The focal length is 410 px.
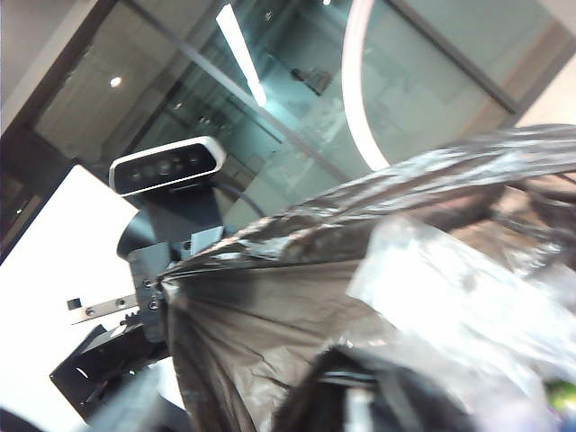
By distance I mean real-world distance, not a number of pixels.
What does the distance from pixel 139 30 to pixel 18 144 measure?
111.7 cm

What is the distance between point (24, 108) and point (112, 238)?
6.880ft

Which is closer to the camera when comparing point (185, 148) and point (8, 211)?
point (185, 148)

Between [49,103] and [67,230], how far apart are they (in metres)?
2.182

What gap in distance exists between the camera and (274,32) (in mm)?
2867

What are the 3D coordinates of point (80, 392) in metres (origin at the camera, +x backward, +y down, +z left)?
(-0.506, 0.219, 0.262)

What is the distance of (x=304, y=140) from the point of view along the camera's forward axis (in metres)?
2.880

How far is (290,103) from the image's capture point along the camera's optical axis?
2.905 m

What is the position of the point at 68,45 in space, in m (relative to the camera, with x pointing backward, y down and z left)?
(-2.584, -1.065, 1.411)

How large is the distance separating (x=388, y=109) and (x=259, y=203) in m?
1.112

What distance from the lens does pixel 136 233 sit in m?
0.358

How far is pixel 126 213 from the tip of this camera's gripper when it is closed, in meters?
1.103

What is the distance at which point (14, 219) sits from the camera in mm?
2814

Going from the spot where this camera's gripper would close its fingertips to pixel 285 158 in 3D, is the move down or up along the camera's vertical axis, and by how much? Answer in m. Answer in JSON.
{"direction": "up", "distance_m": 0.433}

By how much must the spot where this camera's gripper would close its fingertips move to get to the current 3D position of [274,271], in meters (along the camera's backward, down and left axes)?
(-0.088, -0.012, -0.001)

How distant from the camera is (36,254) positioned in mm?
1129

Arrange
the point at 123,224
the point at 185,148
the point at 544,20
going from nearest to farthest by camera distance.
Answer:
the point at 185,148, the point at 123,224, the point at 544,20

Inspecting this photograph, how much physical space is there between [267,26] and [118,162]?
9.491 feet

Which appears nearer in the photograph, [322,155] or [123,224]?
[123,224]

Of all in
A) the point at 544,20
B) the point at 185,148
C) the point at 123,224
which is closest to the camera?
the point at 185,148

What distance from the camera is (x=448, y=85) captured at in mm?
2814

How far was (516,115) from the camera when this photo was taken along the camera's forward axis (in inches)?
111.16

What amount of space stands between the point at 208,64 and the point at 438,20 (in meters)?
1.573

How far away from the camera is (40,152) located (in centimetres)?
274.4

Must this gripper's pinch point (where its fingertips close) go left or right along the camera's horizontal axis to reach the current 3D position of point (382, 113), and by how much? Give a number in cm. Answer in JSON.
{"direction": "right", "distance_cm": 62.9}

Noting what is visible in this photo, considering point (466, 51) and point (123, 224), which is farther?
point (466, 51)

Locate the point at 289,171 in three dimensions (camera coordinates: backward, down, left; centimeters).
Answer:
(-290.2, -30.8, 2.8)
